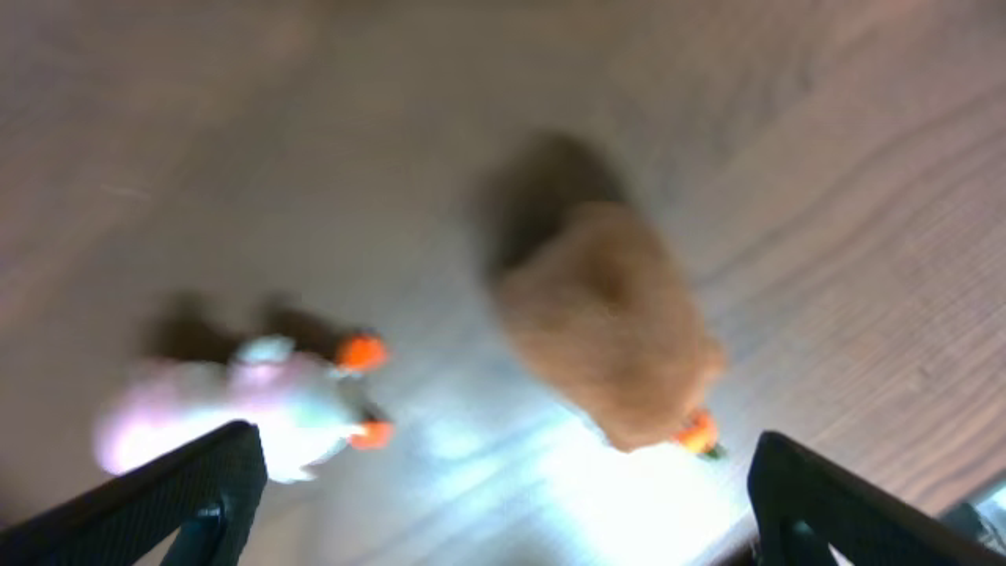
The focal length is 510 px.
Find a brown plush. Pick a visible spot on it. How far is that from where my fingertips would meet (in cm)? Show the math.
Where the fingertips would meet: pixel (497, 468), depth ≈ 9.5 cm
Brown plush: pixel (594, 305), depth ≈ 19.6 cm
Ahead = object depth - fingertip depth = 19.6 - 9.5 = 10.1 cm
Right of the fingertips ≈ 3.7 cm
Down from the fingertips ≈ -2.5 cm
Straight-line distance = √(ahead² + right² + down²) = √(10.1² + 3.7² + (-2.5)²) = 11.0 cm
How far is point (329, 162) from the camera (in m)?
0.251
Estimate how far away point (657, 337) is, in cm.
19.9
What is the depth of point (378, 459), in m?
0.289
